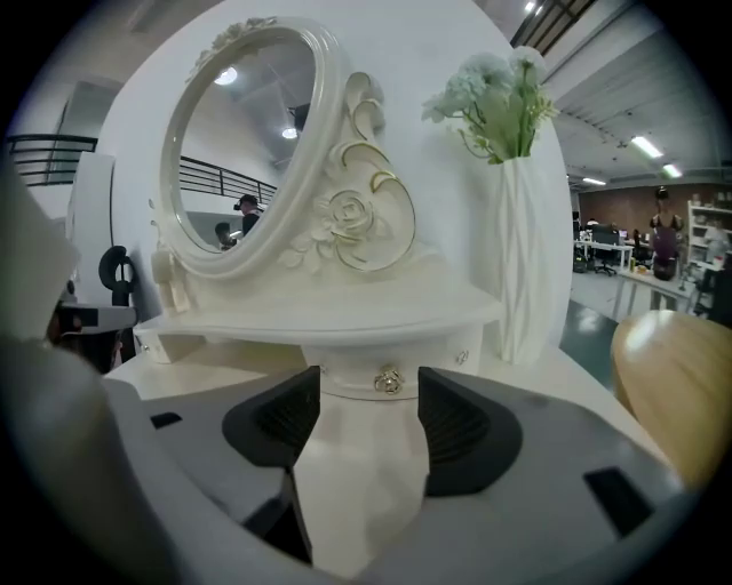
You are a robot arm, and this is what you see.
(1) What depth does the camera see pixel [415, 393] at?
Solution: Approximately 15.0 centimeters.
(2) Which is nearer to the camera, would you say: pixel [503, 178] or pixel [378, 153]?
Solution: Pixel [503, 178].
(3) Pixel [317, 232] is how far from the camera?
Solution: Approximately 23.6 centimeters.
(4) Pixel [316, 182] is it farther from camera than pixel [502, 175]? True or false?
Solution: True.
(5) I'd like to know the distance between pixel [378, 153] and pixel [415, 393].
Solution: Approximately 28.8 centimeters.
(6) distance pixel [316, 182] and pixel [503, 178]
Solution: Approximately 22.2 centimeters.
(7) What depth would a depth sensor at the camera report for pixel [328, 441]?
Solution: Approximately 12.3 centimeters.
